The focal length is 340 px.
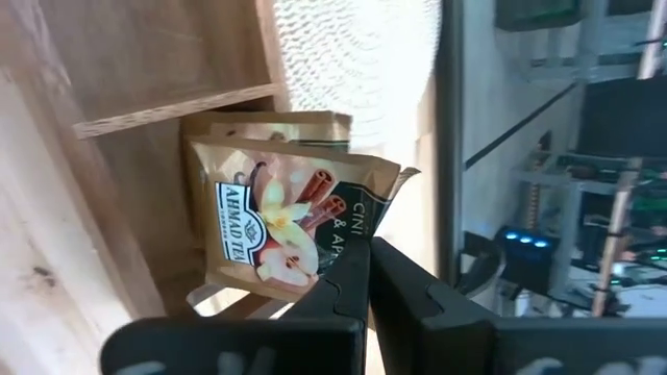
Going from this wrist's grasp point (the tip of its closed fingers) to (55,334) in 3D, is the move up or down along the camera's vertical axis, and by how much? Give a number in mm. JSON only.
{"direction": "down", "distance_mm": 41}

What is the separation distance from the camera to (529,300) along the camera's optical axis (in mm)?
3613

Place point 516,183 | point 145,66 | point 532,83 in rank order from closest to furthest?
point 145,66
point 532,83
point 516,183

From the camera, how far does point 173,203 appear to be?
0.514 ft

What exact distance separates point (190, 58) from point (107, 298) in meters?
0.112

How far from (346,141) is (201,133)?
6.2 cm

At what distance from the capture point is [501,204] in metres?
3.208

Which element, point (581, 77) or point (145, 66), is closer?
point (145, 66)

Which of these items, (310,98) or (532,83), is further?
(532,83)

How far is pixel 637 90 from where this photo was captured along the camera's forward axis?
9.532ft

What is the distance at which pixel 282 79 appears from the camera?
0.134 meters

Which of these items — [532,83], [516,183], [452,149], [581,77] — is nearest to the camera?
[452,149]

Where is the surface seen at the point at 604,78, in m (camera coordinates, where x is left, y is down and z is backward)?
(-2.026, -0.835, -2.519)

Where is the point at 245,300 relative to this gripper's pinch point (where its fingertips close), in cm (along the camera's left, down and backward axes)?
(4.6, 2.5, -2.3)

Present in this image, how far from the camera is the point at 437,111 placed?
0.320m

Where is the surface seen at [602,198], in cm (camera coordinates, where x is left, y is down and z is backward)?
(-231.5, 7.3, -290.1)

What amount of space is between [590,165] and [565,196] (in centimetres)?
47.8

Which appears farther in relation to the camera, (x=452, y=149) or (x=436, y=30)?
(x=452, y=149)

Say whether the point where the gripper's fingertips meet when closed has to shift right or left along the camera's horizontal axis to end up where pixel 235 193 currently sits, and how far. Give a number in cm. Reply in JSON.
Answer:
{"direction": "left", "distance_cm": 4.4}

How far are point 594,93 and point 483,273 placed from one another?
3793 millimetres

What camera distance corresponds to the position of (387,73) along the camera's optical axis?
0.246 meters

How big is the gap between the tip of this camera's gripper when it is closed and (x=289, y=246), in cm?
2.7

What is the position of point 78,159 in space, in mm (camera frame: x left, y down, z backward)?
(72, -8, -94)

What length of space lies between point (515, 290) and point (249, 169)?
13.605 feet

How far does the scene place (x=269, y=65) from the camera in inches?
5.11

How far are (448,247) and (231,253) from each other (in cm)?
31.0

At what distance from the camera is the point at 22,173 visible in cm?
12.1
